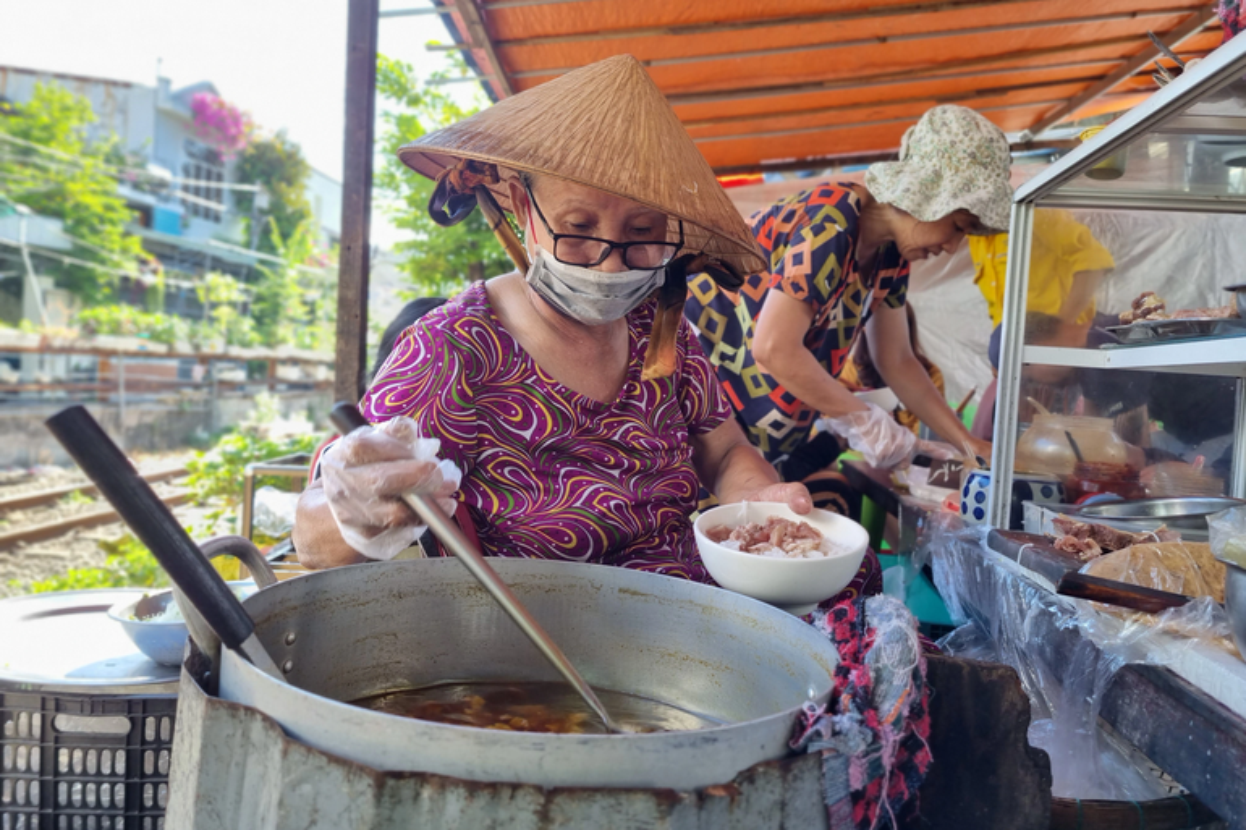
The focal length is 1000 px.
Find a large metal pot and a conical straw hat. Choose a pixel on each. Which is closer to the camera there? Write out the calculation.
Large metal pot: at (487, 646), depth ~ 90.7 cm
Conical straw hat: at (599, 152), depth ~ 103.4 cm
Compare the depths: 90.7 < 103.4
Closer to the camera: large metal pot
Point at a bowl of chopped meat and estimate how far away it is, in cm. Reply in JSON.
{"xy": [780, 552], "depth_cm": 94.0}
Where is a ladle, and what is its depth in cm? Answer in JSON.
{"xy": [481, 571], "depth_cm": 72.1}
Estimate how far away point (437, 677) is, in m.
0.906
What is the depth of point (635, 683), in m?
0.903
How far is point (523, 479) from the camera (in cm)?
110.5
